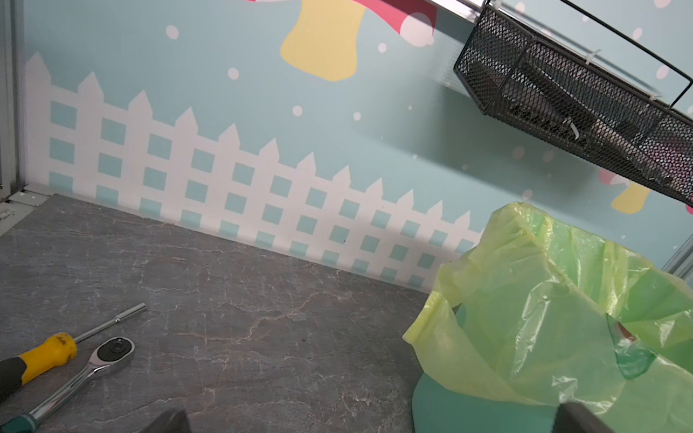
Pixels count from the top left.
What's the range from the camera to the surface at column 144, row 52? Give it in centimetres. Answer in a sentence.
In this image, the depth of the surface at column 144, row 52 is roughly 49.1 cm.
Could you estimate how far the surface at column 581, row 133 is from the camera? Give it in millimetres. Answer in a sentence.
The range from the camera to the surface at column 581, row 133 is 412 mm.
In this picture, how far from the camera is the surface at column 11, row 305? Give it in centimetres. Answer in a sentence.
Looking through the camera, the surface at column 11, row 305 is about 36.8 cm away.
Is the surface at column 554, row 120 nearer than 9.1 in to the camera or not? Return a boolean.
false
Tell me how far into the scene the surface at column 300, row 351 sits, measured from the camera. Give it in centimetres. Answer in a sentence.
The estimated depth of the surface at column 300, row 351 from the camera is 44.7 cm.
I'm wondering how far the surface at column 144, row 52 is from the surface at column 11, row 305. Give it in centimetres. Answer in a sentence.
The distance separating the surface at column 11, row 305 and the surface at column 144, row 52 is roughly 31.2 cm.
